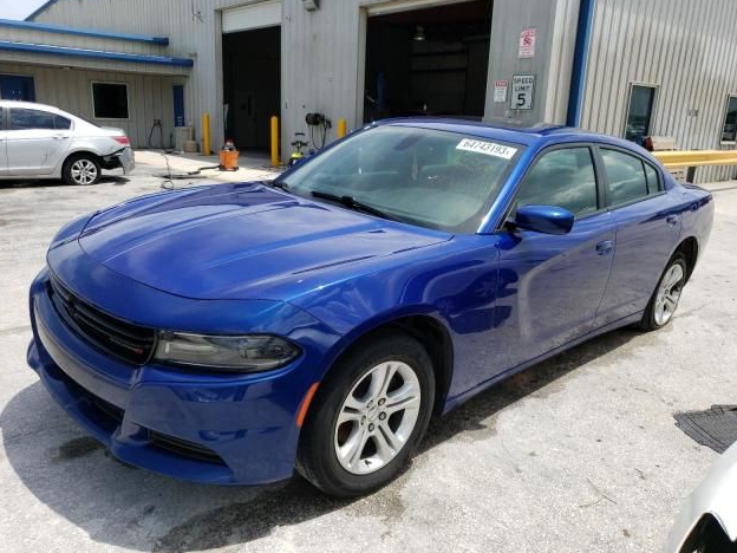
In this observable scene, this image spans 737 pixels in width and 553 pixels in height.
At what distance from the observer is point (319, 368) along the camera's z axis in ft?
7.23

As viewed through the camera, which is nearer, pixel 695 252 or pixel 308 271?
pixel 308 271

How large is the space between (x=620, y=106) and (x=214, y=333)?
39.9ft

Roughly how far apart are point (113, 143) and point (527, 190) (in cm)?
1045

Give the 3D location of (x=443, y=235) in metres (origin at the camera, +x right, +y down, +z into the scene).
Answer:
(0.35, -0.19, 2.87)

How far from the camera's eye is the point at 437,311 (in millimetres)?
2633

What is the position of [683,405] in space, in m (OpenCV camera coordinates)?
(1.94, 0.80, 3.74)

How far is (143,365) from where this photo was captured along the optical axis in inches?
86.4

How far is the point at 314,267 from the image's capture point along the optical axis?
239 centimetres

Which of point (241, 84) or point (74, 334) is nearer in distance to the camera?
point (74, 334)

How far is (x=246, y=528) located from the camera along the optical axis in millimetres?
2398

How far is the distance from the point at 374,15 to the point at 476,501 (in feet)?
45.3

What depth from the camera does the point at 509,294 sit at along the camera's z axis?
3016 mm

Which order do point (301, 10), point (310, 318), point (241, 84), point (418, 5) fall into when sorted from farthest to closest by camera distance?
1. point (241, 84)
2. point (301, 10)
3. point (418, 5)
4. point (310, 318)

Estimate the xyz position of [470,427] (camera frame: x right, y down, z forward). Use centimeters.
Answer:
(55, 82, 329)

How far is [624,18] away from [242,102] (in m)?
15.8

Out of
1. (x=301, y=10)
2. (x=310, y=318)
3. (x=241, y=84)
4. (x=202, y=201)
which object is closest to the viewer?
(x=310, y=318)

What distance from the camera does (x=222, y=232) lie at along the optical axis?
9.03ft

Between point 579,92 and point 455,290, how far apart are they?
976cm

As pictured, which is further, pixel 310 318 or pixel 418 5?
pixel 418 5

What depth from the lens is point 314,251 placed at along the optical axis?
8.33ft

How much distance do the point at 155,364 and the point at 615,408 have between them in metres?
2.71

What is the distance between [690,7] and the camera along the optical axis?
13276 mm
